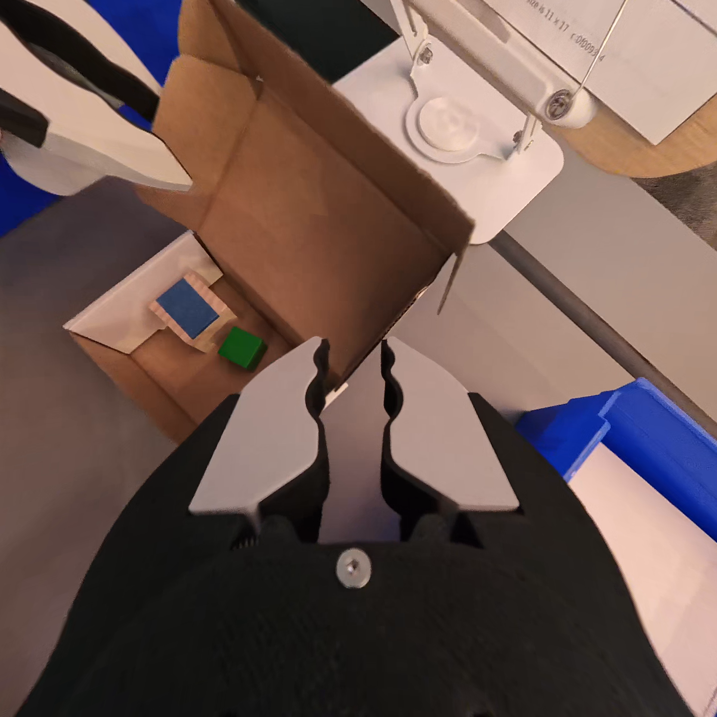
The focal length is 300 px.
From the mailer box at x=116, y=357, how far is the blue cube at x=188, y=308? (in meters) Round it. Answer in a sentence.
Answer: Going straight from the mailer box at x=116, y=357 to the blue cube at x=188, y=308 covers 0.07m.
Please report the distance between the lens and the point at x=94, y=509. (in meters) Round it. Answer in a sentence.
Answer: Along the camera's viewing axis, the point at x=94, y=509 is 0.22m out.
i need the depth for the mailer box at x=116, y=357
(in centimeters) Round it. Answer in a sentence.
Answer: From the lens, the mailer box at x=116, y=357 is about 22cm away.
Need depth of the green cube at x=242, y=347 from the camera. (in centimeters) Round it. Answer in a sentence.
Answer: The estimated depth of the green cube at x=242, y=347 from the camera is 23cm.
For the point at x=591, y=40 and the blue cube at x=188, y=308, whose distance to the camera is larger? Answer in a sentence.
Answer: Of the point at x=591, y=40 and the blue cube at x=188, y=308, the one sitting further away is the blue cube at x=188, y=308.
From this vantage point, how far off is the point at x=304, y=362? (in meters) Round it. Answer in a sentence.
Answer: The distance between the lens and the point at x=304, y=362 is 0.11m.
